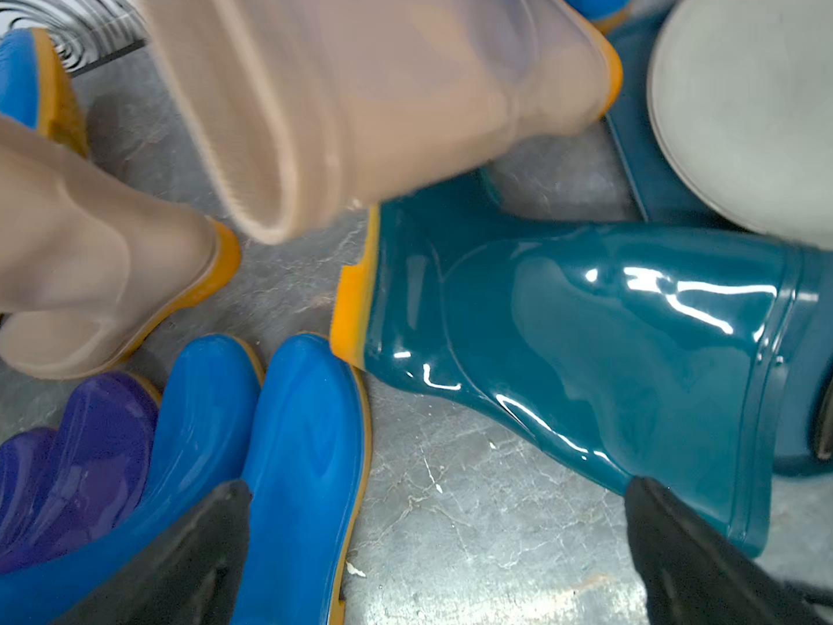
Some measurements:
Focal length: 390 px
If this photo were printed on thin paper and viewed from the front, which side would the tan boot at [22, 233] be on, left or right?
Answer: left
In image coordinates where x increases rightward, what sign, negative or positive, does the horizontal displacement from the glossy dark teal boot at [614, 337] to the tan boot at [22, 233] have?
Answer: negative
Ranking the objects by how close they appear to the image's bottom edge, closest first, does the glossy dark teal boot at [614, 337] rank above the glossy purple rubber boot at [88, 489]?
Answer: no
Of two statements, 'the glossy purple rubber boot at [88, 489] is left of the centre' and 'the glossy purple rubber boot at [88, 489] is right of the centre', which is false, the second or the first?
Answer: the second
